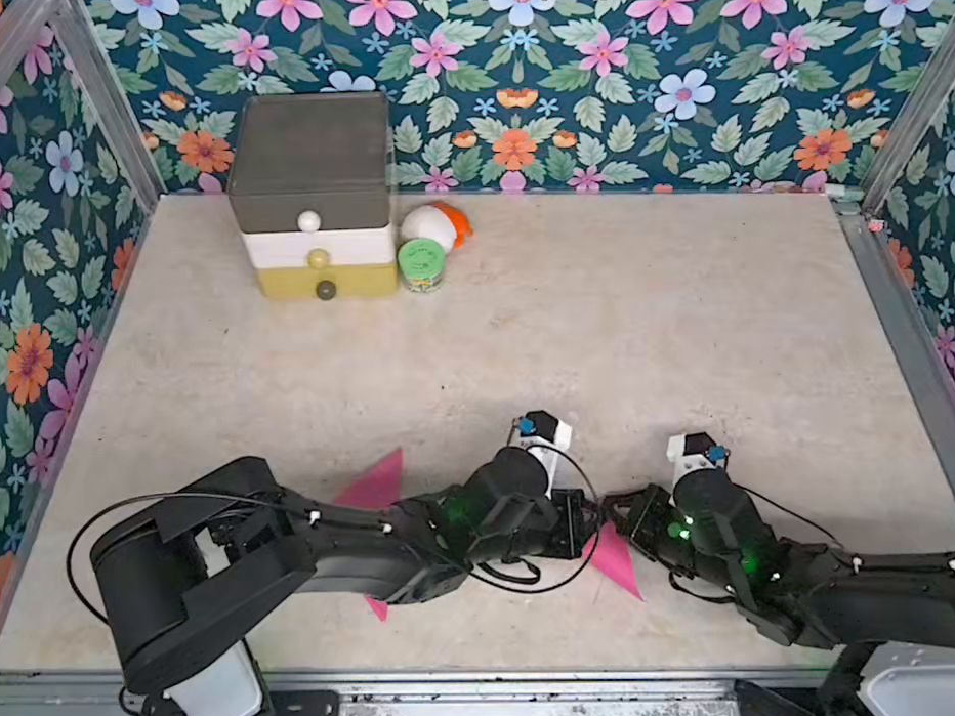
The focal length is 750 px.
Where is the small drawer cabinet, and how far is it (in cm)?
(312, 204), 95.6 cm
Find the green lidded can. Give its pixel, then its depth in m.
(422, 263), 1.070 m
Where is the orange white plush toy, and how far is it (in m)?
(431, 219), 1.119 m
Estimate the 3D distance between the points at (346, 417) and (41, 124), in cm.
55.0
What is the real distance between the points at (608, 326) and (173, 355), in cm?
61.1
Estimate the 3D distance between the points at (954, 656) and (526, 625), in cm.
40.8
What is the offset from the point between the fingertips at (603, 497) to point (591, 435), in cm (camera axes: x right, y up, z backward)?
-0.2, 5.6, -7.2
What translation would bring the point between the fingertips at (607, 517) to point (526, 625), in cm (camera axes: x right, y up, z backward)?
-9.1, -11.3, 1.4
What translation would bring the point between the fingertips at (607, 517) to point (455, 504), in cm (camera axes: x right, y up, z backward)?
-16.5, 6.1, 14.5
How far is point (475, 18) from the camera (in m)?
1.025
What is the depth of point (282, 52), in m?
1.059
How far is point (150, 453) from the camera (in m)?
0.956
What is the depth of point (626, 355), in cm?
104.0
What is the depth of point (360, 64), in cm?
107.7
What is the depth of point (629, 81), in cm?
110.9
